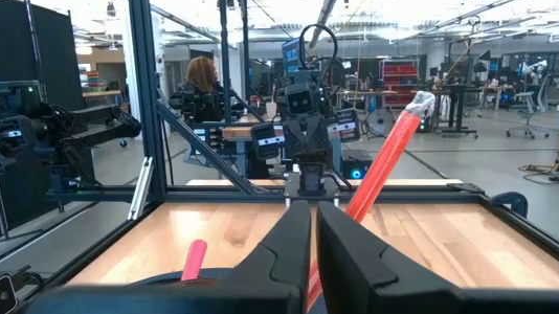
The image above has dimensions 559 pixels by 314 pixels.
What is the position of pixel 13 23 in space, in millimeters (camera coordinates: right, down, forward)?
(-1804, -903, 2301)

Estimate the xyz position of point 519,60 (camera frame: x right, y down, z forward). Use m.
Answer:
(3.252, -1.309, 4.551)

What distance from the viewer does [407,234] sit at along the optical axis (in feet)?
1.991

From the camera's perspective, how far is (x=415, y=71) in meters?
4.460

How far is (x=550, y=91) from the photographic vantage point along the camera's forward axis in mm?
4416

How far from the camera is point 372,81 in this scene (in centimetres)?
446.2

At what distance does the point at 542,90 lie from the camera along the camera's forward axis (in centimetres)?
439.4

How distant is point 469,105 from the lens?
4.679m

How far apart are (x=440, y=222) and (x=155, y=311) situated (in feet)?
2.321

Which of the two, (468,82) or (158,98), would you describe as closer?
(158,98)

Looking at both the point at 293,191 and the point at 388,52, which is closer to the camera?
the point at 293,191

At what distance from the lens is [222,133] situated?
2.249 meters

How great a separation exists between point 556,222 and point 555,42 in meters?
3.238

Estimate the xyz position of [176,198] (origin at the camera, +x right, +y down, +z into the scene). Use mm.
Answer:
(-252, 101, 824)

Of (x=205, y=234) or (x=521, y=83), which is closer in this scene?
(x=205, y=234)

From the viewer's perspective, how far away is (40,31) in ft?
8.233

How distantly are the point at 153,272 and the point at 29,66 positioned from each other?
8.570 ft

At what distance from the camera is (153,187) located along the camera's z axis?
80.8 cm

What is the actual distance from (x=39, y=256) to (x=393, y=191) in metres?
2.415

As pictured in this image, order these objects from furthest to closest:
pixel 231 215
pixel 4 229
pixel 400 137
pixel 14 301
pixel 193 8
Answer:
pixel 193 8
pixel 4 229
pixel 231 215
pixel 14 301
pixel 400 137

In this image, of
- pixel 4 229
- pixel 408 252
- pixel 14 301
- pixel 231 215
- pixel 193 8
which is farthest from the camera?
pixel 193 8

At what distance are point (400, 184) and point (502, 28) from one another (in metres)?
4.819

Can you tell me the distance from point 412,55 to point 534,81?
1.633 metres
